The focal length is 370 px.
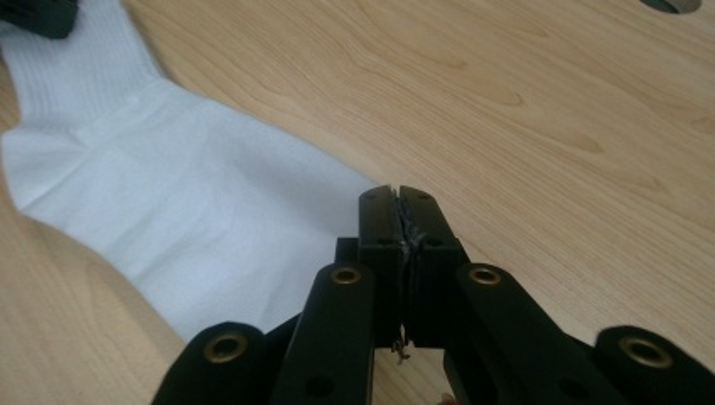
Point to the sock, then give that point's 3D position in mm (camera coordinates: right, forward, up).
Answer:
[169, 194], at (-92, 180, 4)

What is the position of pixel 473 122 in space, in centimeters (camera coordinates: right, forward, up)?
(6.7, 21.0, 4.6)

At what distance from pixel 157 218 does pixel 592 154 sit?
0.232m

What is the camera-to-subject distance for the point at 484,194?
190 mm

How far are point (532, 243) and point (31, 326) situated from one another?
228 millimetres

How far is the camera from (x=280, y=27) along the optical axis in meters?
0.240

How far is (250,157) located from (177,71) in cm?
8.6

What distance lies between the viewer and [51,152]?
18.6 centimetres

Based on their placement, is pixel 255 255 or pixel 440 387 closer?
pixel 440 387

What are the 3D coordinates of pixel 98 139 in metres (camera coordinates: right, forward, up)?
(-0.136, 0.192, 0.033)

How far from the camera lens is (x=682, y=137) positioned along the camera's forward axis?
0.691 ft

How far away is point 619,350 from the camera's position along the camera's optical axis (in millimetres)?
55

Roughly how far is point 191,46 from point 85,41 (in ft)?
0.193

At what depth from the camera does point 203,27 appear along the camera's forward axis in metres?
0.238

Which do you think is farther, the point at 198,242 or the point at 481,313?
the point at 198,242

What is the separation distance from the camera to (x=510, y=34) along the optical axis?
244 mm

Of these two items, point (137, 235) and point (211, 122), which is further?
point (211, 122)

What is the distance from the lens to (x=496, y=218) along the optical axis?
0.184 metres
